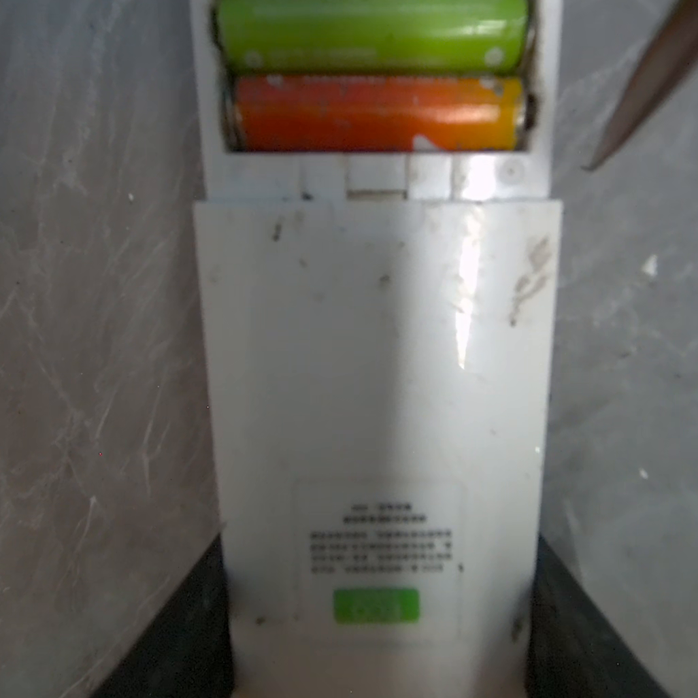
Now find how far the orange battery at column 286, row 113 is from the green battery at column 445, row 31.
Approximately 0.025 m.

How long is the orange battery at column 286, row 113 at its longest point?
Looks like 0.044 m.

